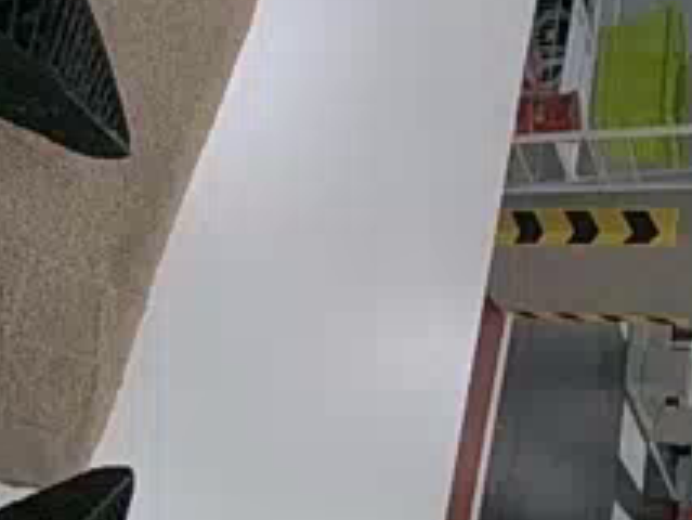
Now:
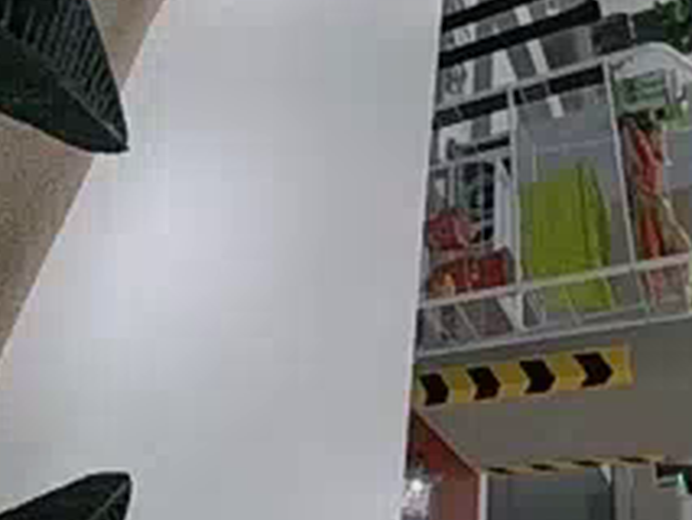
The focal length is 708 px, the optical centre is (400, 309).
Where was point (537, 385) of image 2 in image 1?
[580, 236]
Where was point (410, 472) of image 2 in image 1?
hidden
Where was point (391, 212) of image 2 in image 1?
[500, 43]
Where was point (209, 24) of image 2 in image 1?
out of view
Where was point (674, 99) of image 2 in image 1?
out of view
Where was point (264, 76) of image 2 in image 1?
out of view
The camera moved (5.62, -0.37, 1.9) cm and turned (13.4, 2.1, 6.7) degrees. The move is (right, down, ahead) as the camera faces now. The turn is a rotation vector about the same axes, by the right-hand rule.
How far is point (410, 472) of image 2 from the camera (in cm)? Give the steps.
Same point in image 1: hidden, so can't triangulate
Estimated depth ~ 220.4 cm
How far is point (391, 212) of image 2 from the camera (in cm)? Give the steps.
Same point in image 1: (500, 43)
Lens distortion: small
With the camera's turn undone = (500, 43) rotated by (-13.4, -2.1, -6.7) degrees = (448, 212)
Parallax in x = 448 - 391 = 57 px
Pixels from centre = 448 - 400 = 48 px
Depth = (focal length * move right - pixels from centre * move ahead) / parallax = (708 * 5.62 - 48 * 1.9) / 57 = (3978.96 - 91.2) / 57 = 3887.76 / 57 = 68.2 cm
